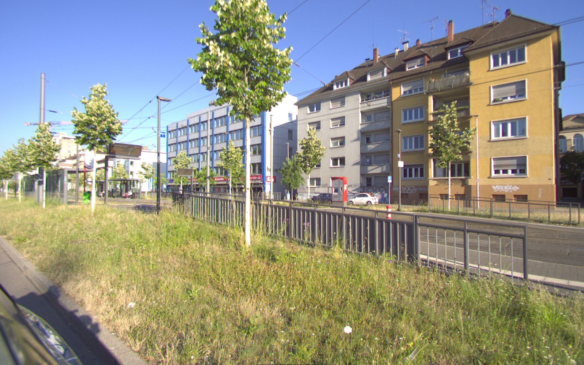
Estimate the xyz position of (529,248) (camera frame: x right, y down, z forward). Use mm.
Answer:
(5864, 1593, 7359)

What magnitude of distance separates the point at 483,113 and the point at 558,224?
19.1 meters

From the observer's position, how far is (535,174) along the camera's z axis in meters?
26.2

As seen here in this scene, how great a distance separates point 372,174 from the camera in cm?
3930

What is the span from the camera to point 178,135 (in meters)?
74.1

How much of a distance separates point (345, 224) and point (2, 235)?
10.4 m

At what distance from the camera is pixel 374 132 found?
132ft

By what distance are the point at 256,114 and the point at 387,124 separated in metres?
35.1

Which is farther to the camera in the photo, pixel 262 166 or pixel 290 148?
pixel 290 148

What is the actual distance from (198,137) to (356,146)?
3965cm

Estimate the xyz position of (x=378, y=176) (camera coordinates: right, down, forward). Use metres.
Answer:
(11.90, -0.57, 39.76)

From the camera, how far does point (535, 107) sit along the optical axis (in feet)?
86.4

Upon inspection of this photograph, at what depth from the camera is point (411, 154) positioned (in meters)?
35.8

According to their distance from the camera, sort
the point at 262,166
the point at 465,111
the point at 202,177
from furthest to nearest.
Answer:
the point at 202,177
the point at 262,166
the point at 465,111

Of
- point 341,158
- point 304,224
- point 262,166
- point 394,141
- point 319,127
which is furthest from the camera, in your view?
point 262,166

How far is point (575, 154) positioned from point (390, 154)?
57.9m

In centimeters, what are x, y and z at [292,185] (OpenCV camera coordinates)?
(68, 47, 4151)

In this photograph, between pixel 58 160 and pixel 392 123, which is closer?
pixel 58 160

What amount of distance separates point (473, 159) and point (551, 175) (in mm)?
5900

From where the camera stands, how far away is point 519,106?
88.7 ft

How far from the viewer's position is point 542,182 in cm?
2589

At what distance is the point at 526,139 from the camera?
2663cm

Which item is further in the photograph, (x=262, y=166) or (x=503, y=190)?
(x=262, y=166)
